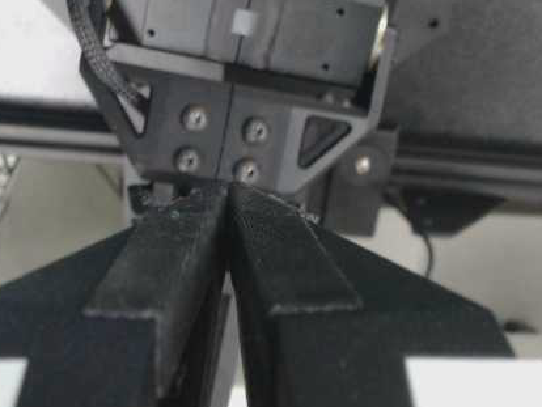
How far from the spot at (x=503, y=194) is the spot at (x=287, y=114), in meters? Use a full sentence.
The spot at (x=503, y=194) lies at a distance from the spot at (x=287, y=114) of about 0.275 meters.
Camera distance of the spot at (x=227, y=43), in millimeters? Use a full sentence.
The distance between the lens and the spot at (x=227, y=43) is 243 millimeters.
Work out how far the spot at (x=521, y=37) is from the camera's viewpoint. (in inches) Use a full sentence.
The spot at (x=521, y=37) has a depth from the camera of 17.4 inches.
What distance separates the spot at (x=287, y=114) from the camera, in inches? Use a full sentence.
The spot at (x=287, y=114) appears at a camera distance of 9.7 inches.
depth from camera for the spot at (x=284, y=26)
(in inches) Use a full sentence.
The estimated depth of the spot at (x=284, y=26) from the camera is 9.6 inches.
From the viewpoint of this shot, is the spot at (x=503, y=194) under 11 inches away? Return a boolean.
false
